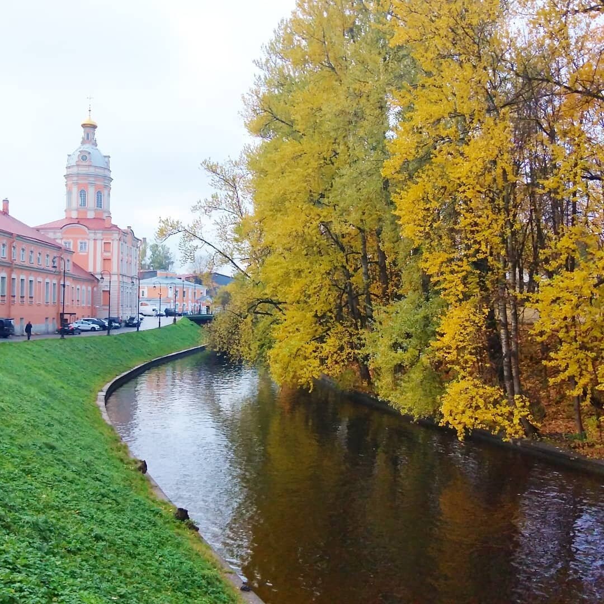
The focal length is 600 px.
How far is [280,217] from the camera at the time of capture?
911 inches

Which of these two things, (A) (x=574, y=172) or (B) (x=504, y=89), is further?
(B) (x=504, y=89)

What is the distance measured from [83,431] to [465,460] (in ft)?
34.7

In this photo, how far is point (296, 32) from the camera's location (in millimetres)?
23156

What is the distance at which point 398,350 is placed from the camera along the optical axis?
19.3 meters

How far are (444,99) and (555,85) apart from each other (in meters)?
2.83

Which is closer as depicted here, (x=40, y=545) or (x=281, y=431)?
(x=40, y=545)

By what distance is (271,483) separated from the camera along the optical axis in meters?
14.4

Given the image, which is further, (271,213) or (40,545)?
(271,213)

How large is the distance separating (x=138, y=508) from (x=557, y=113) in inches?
546

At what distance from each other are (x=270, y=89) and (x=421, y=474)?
731 inches

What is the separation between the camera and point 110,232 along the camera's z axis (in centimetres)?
6919

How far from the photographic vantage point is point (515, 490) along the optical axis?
45.8 feet

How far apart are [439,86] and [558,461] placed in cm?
1067

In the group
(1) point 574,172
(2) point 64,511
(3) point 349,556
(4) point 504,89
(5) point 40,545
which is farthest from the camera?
(4) point 504,89

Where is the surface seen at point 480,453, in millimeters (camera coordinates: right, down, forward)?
(5164, 4402, 17266)

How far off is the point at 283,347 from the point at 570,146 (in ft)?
40.4

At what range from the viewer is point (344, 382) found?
87.4 feet

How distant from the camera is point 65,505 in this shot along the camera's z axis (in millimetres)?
9039

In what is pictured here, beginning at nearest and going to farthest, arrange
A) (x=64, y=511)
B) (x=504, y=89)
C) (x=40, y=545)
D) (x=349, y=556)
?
(x=40, y=545) → (x=64, y=511) → (x=349, y=556) → (x=504, y=89)

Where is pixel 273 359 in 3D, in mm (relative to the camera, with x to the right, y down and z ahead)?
(-1132, 2298, 23875)

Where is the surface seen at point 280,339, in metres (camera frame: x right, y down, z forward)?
(-0.89, 1.56, 24.64)

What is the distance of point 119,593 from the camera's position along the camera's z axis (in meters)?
6.75
